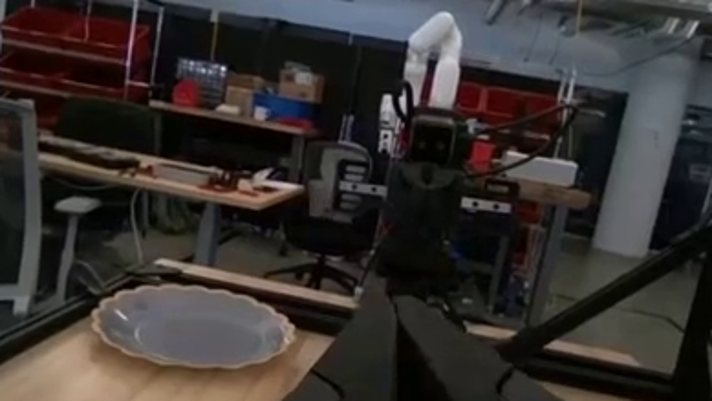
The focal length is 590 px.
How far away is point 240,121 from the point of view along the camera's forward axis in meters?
4.359

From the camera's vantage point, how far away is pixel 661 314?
4030 millimetres

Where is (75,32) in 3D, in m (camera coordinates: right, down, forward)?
(-2.269, -1.360, 4.791)

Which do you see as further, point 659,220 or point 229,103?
point 659,220

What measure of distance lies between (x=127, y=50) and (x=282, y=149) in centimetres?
156.9

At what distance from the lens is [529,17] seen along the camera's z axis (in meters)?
5.155

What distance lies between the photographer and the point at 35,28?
15.669 ft

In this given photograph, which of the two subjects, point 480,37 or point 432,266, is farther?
point 480,37

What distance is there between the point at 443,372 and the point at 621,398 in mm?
781

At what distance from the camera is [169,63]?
16.103 feet

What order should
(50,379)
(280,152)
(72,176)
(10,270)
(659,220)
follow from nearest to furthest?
(50,379) → (10,270) → (72,176) → (280,152) → (659,220)

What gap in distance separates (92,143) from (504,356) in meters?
2.643

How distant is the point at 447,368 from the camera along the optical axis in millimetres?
76

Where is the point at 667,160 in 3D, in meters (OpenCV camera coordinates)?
(2.622, -0.335, 5.052)

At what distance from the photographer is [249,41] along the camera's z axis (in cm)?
492.1

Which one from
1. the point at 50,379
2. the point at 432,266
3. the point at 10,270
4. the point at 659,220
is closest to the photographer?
the point at 50,379

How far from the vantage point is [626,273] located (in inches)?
28.90

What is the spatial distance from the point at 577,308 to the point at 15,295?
184.9 cm

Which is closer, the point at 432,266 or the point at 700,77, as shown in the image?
the point at 432,266

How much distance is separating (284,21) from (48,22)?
1.908 metres

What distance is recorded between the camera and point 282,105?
4.499m

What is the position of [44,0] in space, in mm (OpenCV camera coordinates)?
(-2532, -1619, 4810)

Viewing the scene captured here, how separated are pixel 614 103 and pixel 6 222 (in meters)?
4.718
